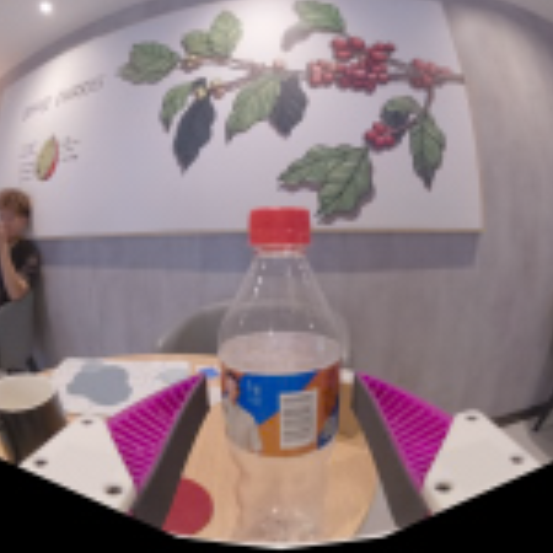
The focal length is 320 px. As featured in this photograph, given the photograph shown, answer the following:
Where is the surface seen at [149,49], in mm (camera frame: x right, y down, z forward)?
(-666, -1154, 1257)

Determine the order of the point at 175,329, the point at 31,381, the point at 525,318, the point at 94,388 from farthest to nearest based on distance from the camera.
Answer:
1. the point at 525,318
2. the point at 175,329
3. the point at 94,388
4. the point at 31,381

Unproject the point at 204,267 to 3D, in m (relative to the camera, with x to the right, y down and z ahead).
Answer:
(-0.322, -0.040, 1.424)

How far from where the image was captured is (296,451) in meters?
0.15

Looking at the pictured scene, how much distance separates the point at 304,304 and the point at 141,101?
5.176ft

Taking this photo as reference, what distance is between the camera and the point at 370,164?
1.21 metres

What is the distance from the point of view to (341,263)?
1.31 m

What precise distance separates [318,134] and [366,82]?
327mm

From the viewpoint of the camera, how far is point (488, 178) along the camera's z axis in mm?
1180

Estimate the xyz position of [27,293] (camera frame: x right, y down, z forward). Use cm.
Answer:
(-142.8, 12.1, 143.4)

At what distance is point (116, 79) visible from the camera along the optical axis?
51.30 inches

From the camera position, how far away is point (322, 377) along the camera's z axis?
0.480 ft

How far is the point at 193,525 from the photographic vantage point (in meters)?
0.20

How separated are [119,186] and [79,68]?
906mm

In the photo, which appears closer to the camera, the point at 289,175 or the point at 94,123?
the point at 289,175

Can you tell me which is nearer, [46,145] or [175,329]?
[175,329]

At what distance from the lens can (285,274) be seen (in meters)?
0.15

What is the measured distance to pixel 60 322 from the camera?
5.238ft

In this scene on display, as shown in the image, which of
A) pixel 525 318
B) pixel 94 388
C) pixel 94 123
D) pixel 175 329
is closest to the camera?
pixel 94 388

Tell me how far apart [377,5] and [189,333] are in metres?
1.71

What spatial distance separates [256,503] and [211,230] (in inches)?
48.96

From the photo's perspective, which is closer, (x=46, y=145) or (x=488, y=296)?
(x=488, y=296)

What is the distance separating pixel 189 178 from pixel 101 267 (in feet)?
2.23
